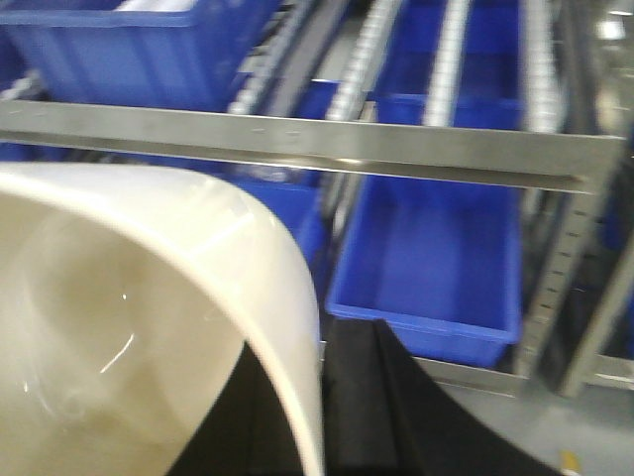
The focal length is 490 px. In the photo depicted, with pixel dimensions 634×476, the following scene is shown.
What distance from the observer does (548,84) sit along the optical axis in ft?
2.525

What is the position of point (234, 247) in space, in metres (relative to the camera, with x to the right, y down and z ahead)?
(-0.017, 0.005, 0.098)

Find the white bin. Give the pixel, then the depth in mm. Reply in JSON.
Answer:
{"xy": [120, 328], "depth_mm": 163}

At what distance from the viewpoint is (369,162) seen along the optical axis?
72.8cm

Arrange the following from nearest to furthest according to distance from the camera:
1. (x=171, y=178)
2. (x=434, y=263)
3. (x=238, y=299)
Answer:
(x=238, y=299)
(x=171, y=178)
(x=434, y=263)

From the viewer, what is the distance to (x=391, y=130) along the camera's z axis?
68.6 centimetres

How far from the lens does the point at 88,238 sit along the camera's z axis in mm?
155

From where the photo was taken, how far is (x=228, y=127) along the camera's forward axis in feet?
2.451

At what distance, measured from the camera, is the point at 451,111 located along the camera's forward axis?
0.750 metres

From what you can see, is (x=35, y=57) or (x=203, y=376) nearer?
(x=203, y=376)

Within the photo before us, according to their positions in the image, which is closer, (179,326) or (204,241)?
(204,241)

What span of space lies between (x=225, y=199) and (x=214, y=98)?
71.7cm

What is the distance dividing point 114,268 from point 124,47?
0.678 m

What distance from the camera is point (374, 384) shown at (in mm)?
87

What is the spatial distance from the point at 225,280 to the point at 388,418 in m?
0.035

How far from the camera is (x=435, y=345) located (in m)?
1.077

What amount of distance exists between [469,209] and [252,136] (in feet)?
2.404

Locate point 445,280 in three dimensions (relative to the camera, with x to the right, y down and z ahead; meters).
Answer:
(0.321, 0.149, 1.247)
